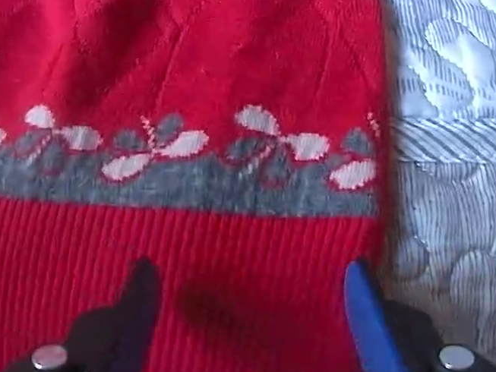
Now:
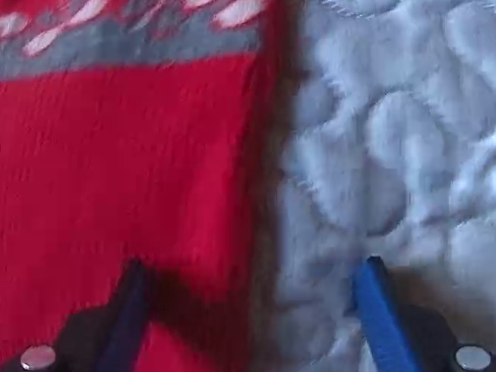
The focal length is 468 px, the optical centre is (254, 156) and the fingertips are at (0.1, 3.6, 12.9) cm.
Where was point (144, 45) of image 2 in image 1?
[254, 193]
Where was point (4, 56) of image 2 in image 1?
[76, 174]
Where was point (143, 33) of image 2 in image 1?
[252, 180]
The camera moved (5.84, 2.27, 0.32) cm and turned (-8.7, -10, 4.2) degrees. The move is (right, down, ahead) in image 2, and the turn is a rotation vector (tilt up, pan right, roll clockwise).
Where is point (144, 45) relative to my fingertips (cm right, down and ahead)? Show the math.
Same point in image 1: (254, 193)
Lens distortion: small
Corrected for the turn = (254, 193) rotated by (8.7, 10, -4.2) degrees = (337, 119)
Disparity in x = 337 - 144 = 193 px
Pixels from centre = 337 - 254 = 83 px
Depth = (focal length * move right - pixels from centre * move ahead) / disparity = (468 * 5.84 - 83 * 0.32) / 193 = (2733.12 - 26.56) / 193 = 2706.56 / 193 = 14.0 cm
Right of the camera ≈ -3.4 cm
Down from the camera ≈ -3.5 cm
Offset = (right, down, depth) - fingertips = (-3.4, -3.5, 14.0) - (0.1, 3.6, 12.9) = (-3.5, -7.1, 1.1) cm
Is that point where the fingertips would close? no
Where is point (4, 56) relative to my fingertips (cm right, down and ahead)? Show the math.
Same point in image 1: (76, 174)
Lens distortion: too large to triangulate
Depth by eye ≈ 15.1 cm
Right of the camera ≈ -9.1 cm
Down from the camera ≈ -3.7 cm
Offset = (right, down, depth) - fingertips = (-9.1, -3.7, 15.1) - (0.1, 3.6, 12.9) = (-9.2, -7.3, 2.2) cm
Is that point where the fingertips would close? no
